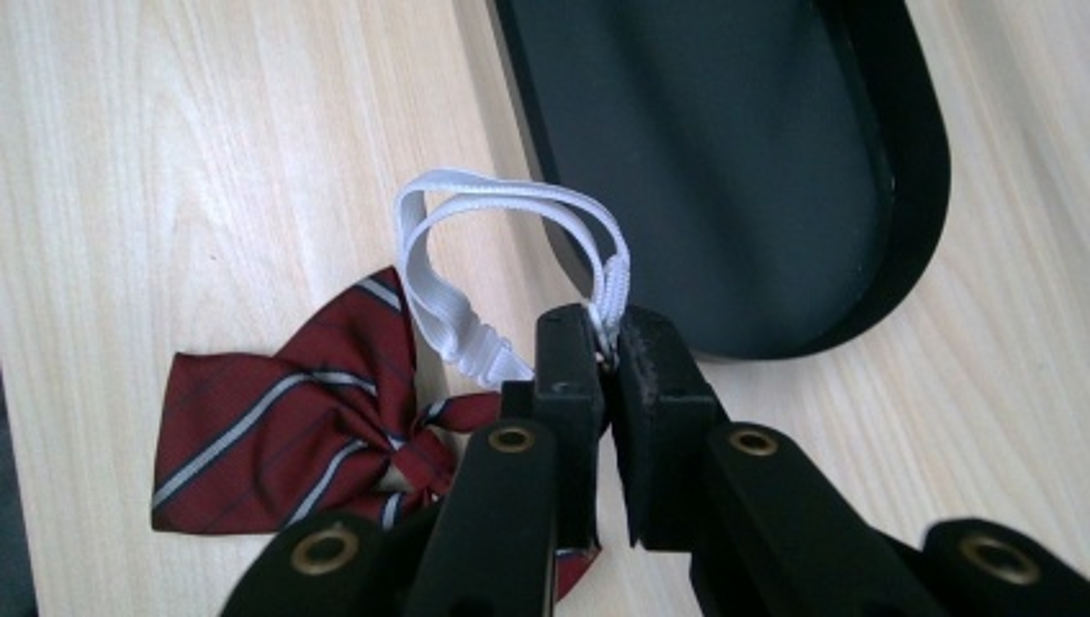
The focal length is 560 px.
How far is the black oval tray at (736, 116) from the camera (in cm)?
21.3
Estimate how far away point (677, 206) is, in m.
0.226
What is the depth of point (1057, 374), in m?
0.236
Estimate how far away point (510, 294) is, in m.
0.216
